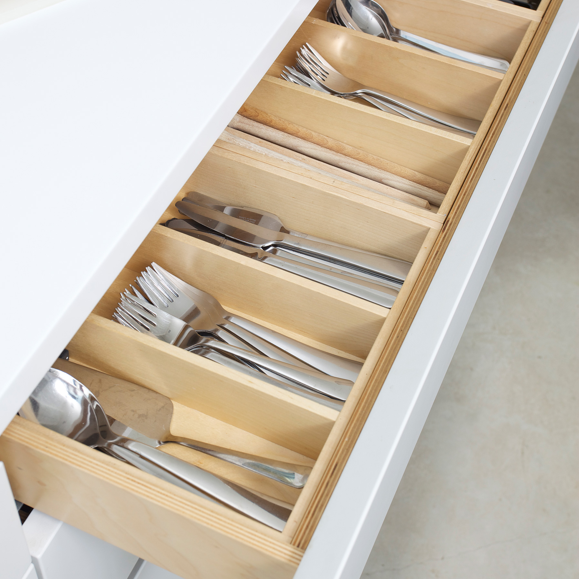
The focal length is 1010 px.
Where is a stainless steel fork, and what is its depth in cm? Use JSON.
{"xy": [199, 342], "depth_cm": 80.6}
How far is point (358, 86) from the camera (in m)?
0.985
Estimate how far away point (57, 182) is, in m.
0.631
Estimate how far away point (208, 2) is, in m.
0.734
